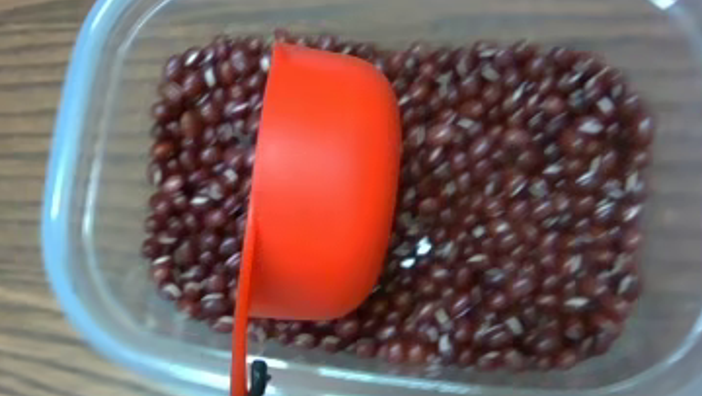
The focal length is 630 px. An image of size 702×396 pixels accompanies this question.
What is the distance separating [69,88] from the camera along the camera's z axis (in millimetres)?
153

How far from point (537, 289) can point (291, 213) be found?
0.284 feet

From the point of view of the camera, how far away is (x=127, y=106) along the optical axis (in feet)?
0.554

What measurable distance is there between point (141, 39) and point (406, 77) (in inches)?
3.04

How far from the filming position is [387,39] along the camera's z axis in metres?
0.191

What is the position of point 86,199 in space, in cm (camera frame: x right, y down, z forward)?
(-6.6, 0.0, 15.2)

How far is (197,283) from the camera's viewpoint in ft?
0.586

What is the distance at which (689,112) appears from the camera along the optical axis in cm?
15.9

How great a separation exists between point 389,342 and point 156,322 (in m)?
0.066

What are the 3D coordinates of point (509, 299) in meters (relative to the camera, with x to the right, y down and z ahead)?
(0.043, 0.028, 0.179)

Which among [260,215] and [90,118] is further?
[90,118]

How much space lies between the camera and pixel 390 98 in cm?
13.9

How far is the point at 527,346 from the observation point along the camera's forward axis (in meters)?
0.172

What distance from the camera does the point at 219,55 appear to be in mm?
187

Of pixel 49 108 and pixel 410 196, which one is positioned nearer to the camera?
pixel 410 196

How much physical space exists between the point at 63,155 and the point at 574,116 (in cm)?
13.6

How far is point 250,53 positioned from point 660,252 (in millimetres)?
121

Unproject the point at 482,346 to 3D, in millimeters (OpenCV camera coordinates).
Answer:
(35, 40, 175)

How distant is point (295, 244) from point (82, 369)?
133mm

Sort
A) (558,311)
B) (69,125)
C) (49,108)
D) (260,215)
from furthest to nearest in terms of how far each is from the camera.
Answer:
1. (49,108)
2. (558,311)
3. (69,125)
4. (260,215)

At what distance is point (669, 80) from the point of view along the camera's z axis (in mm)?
166

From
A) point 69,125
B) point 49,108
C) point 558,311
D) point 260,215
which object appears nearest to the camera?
point 260,215
